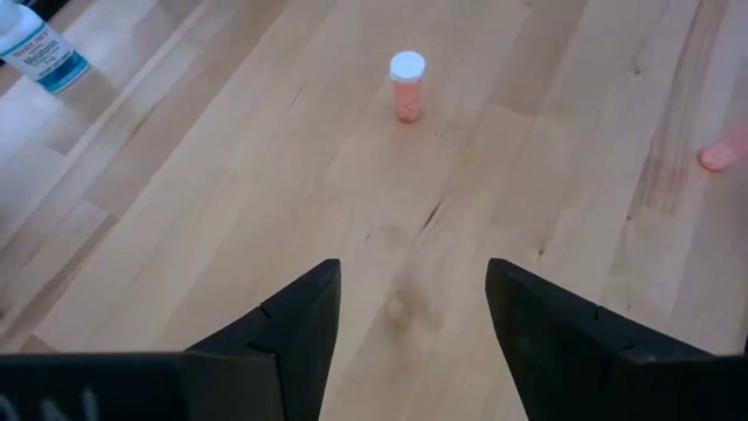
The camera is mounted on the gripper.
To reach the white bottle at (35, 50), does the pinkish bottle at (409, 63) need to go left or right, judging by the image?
left
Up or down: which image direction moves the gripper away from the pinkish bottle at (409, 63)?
down
